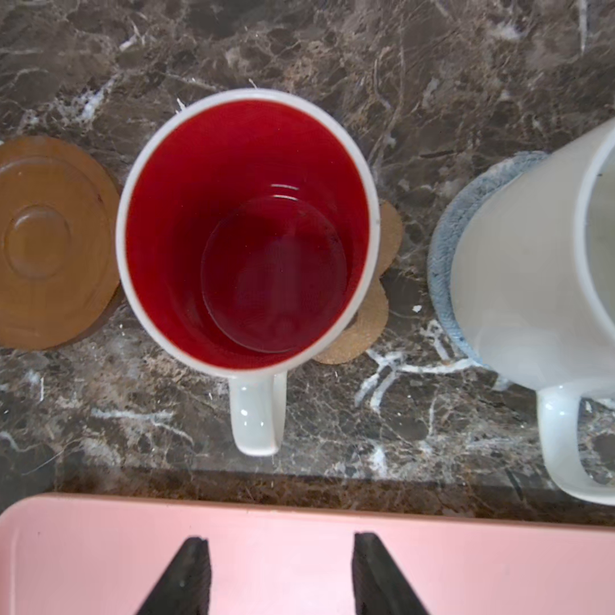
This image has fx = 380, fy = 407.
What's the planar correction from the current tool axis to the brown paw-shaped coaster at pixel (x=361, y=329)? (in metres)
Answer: right: 0.042 and up: 0.003
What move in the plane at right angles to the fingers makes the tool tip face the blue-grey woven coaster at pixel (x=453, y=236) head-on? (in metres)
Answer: right: 0.088 and up: 0.044
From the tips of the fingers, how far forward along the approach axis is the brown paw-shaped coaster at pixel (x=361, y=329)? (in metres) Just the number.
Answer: 0.113
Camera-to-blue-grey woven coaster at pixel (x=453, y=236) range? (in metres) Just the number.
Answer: 0.193
